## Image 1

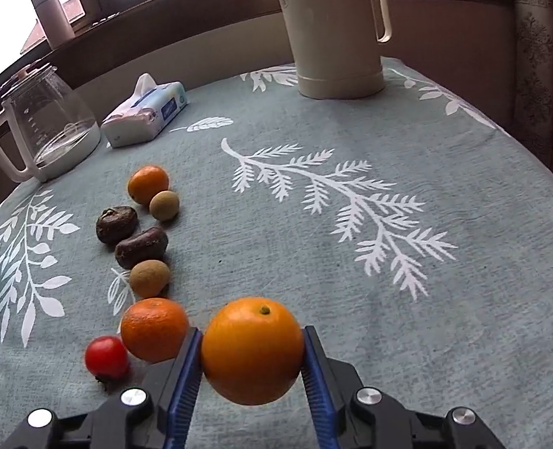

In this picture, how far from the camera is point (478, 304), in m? 0.152
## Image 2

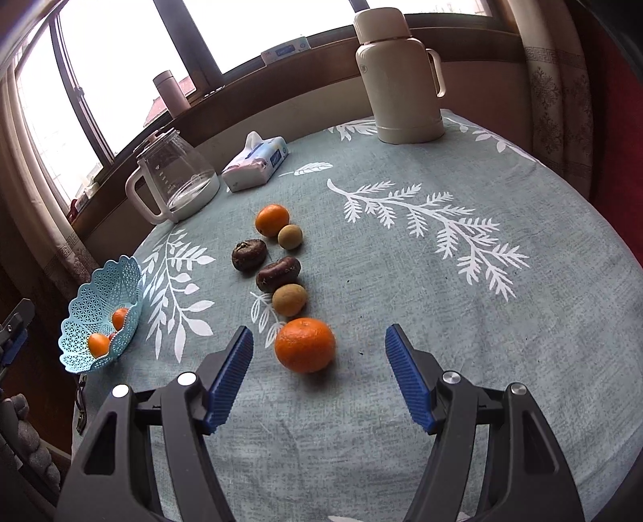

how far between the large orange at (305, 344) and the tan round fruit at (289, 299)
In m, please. 0.052
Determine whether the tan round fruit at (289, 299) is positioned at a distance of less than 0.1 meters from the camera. no
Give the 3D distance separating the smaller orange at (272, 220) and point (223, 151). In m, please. 0.488
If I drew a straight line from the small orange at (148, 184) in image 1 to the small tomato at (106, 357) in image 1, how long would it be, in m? 0.180
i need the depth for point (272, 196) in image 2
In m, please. 0.360
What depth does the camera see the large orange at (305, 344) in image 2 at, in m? 0.147
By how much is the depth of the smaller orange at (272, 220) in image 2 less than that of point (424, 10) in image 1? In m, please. 0.288
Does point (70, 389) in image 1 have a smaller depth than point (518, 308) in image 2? no
